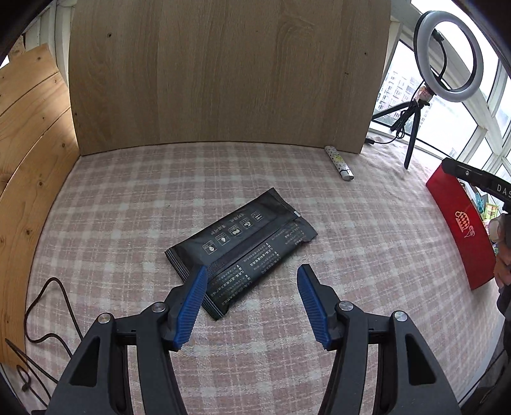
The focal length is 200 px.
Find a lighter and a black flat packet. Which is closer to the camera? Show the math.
Lighter: at (339, 164), depth ≈ 29.5 cm
Black flat packet: at (242, 248), depth ≈ 18.2 cm
Depths: 18.2 < 29.5
Closer to the camera: black flat packet
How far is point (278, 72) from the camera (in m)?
0.231
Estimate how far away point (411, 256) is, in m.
0.216
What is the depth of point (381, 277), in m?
0.193
